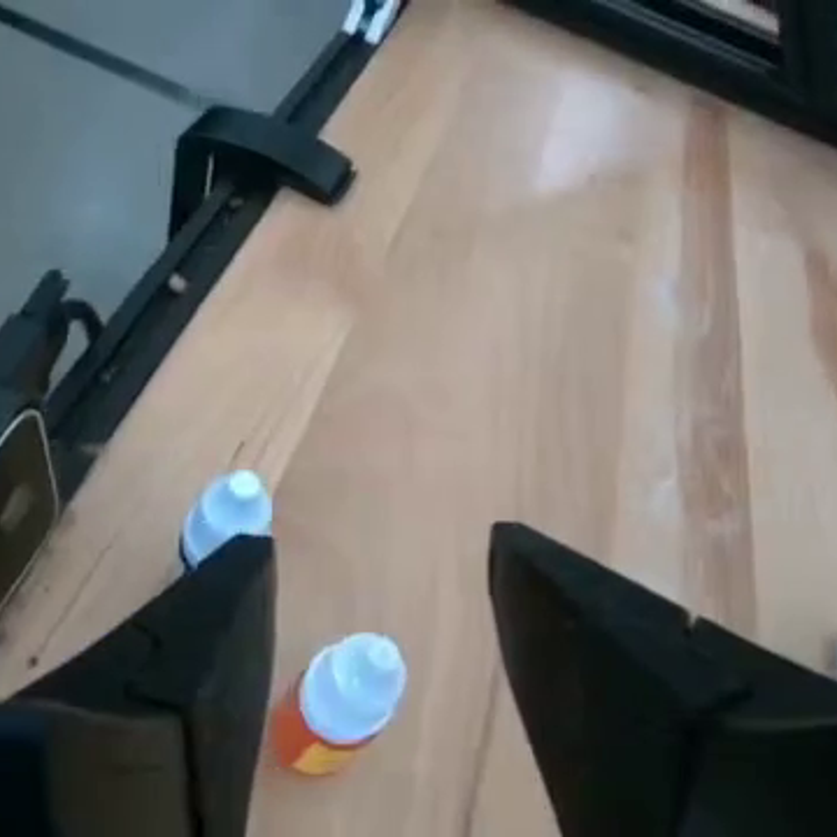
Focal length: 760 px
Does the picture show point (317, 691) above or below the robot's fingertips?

below

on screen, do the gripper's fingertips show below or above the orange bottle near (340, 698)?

above

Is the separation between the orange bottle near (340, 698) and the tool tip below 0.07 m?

yes

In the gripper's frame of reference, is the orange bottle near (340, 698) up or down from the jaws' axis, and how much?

0.037 m down

